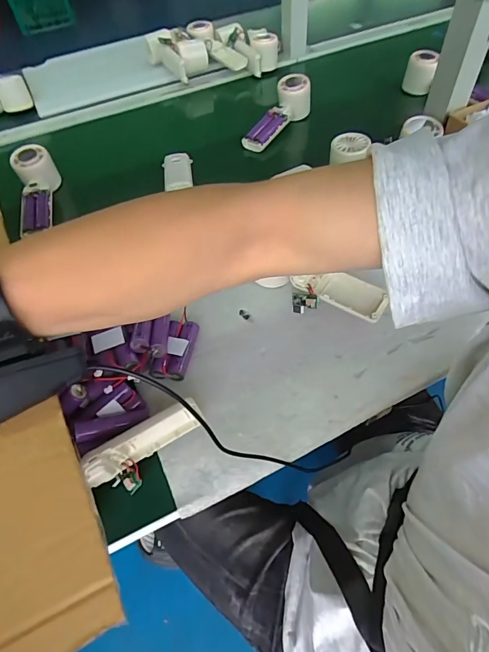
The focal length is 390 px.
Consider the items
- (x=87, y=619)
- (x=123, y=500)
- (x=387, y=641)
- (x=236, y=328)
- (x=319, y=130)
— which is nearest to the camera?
(x=87, y=619)

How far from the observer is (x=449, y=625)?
8.72 inches

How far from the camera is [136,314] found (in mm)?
254

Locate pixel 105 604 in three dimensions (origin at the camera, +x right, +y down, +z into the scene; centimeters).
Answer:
(-6.8, 13.5, 19.1)

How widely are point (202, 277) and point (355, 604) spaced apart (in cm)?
31.6

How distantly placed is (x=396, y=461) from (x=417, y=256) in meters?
0.30

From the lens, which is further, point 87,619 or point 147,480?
point 147,480

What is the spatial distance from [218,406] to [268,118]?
0.53 m

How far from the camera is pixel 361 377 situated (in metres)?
0.39

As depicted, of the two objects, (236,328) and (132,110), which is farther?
(132,110)

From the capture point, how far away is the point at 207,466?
1.166 feet

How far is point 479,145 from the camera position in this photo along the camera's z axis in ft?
0.64

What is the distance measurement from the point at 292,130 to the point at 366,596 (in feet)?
2.30

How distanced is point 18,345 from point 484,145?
27.1 cm

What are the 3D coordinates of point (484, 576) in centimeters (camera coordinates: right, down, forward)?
(11.9, 12.4, 19.5)

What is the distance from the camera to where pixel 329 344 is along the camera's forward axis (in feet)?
1.37

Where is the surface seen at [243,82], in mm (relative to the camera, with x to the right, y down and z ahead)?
(-3, -530, 856)

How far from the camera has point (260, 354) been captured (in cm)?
42.4

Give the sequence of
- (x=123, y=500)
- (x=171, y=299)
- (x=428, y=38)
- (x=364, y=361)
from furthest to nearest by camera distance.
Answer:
(x=428, y=38), (x=364, y=361), (x=123, y=500), (x=171, y=299)

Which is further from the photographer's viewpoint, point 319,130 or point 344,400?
point 319,130

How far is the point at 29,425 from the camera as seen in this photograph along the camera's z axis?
0.24m

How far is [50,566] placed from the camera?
19.8cm

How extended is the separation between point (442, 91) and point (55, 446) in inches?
24.96
